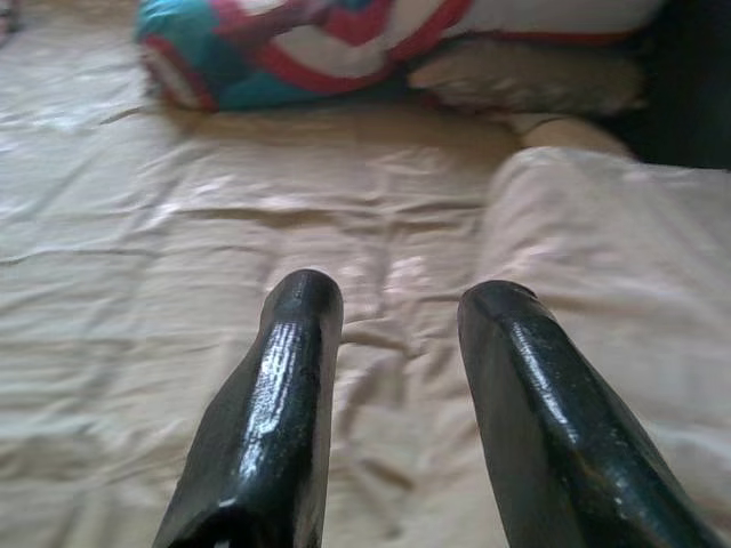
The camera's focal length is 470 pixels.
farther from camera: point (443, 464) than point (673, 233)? No.
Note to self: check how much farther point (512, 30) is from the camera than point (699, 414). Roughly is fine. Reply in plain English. Seen from the camera, point (512, 30) lies further off than point (699, 414) by about 43 cm.
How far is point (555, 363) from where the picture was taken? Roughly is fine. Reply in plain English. The estimated depth of point (555, 363) from the camera is 7 cm.
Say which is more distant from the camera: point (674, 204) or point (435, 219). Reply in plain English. Ranking point (674, 204) and point (435, 219) by depth, the farther comes out as point (435, 219).
